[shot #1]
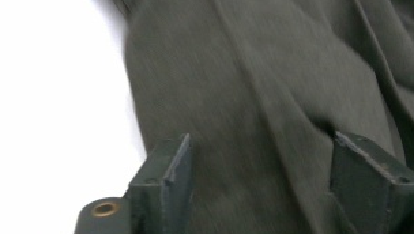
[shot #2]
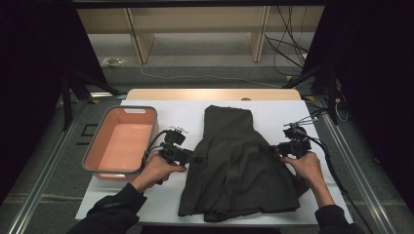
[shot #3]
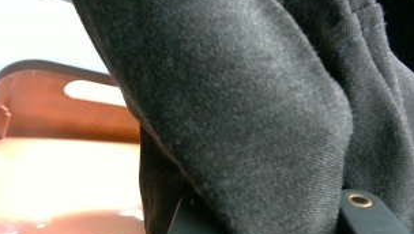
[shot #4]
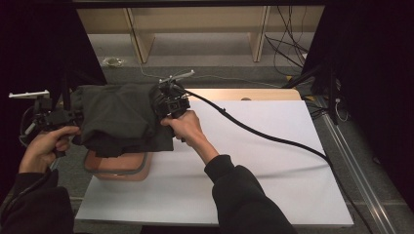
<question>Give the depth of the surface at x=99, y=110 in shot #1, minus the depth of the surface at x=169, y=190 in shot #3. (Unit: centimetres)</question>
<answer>8.4cm.</answer>
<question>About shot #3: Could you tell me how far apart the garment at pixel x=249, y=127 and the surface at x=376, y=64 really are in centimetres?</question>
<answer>6.0cm.</answer>
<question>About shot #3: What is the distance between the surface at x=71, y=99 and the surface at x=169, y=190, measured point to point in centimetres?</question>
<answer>21.9cm.</answer>
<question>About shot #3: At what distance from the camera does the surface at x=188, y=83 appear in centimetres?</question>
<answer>6.3cm.</answer>
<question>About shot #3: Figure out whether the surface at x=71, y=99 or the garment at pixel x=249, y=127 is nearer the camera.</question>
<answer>The garment at pixel x=249, y=127.</answer>
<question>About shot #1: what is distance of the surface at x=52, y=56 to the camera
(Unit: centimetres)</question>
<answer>18.1cm.</answer>
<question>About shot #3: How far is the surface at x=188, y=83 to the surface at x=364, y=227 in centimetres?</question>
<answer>4.8cm.</answer>
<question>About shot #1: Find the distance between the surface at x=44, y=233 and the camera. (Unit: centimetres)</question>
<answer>14.8cm.</answer>
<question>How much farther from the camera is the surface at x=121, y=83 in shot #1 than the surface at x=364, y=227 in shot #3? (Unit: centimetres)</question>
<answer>12.8cm.</answer>
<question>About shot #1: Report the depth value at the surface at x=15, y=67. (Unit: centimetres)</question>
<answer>17.4cm.</answer>
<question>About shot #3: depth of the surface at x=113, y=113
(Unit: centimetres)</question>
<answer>31.3cm.</answer>
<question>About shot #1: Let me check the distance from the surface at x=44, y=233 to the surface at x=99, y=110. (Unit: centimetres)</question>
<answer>6.9cm.</answer>
